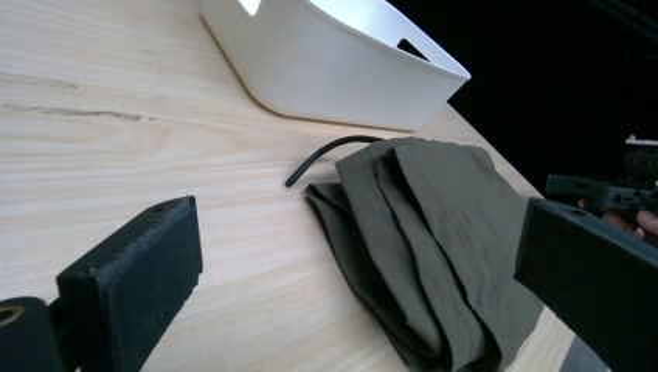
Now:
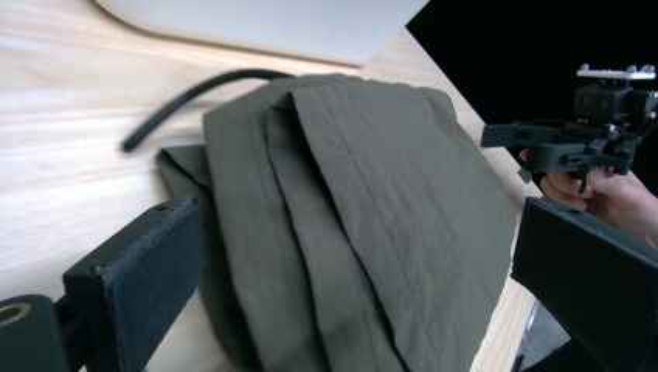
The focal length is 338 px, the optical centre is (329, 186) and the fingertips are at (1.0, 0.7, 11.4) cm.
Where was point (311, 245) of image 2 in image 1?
[411, 236]
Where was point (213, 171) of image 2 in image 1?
[348, 195]
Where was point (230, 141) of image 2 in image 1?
[355, 178]
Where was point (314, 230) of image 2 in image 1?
[412, 228]
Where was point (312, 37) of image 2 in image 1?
[385, 113]
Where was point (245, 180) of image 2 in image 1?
[368, 200]
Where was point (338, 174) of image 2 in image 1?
[423, 195]
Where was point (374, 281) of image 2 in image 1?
[451, 260]
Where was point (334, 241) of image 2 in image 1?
[424, 235]
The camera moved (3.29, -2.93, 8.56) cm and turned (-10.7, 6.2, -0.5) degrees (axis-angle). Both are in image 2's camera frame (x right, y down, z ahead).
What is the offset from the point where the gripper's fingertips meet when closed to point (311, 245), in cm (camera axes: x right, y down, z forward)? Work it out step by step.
Match in image 1: (411, 236)
Lens distortion: small
Corrected for the turn = (411, 236) rotated by (10.7, -6.2, 0.5) degrees = (372, 173)
Parallax in y = 173 - 245 = -72 px
Pixels from centre = 173 - 186 = -13 px
Depth = (focal length * move down - pixels from centre * move ahead) / parallax = (338 * (-2.93) - (-13) * 8.56) / (-72) = (-990.34 - (-111.28)) / (-72) = -879.06 / (-72) = 12.2 cm
Right of the camera = (x - centre x) * depth / focal length = (311 - 329) * 12.2 / 338 = -0.6 cm
Down from the camera = (y - centre y) * depth / focal length = (245 - 186) * 12.2 / 338 = 2.1 cm
From the fingertips = (right, down, depth) - fingertips = (-0.6, 2.1, 12.2) - (1.0, 0.7, 11.4) = (-1.6, 1.4, 0.8) cm
Between the fingers? maybe
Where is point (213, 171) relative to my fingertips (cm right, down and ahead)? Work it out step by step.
Match in image 1: (348, 195)
Lens distortion: small
Corrected for the turn = (348, 195) rotated by (10.7, -6.2, 0.5) degrees = (311, 131)
Parallax in x = 311 - 213 = 98 px
Pixels from centre = 311 - 329 = -18 px
Depth = (focal length * move right - pixels from centre * move ahead) / parallax = (338 * 3.29 - (-18) * 8.56) / 98 = (1112.02 - (-154.08)) / 98 = 1266.1 / 98 = 12.9 cm
Right of the camera = (x - centre x) * depth / focal length = (213 - 329) * 12.9 / 338 = -4.4 cm
Down from the camera = (y - centre y) * depth / focal length = (171 - 186) * 12.9 / 338 = -0.6 cm
From the fingertips = (right, down, depth) - fingertips = (-4.4, -0.6, 12.9) - (1.0, 0.7, 11.4) = (-5.4, -1.3, 1.5) cm
Between the fingers? no
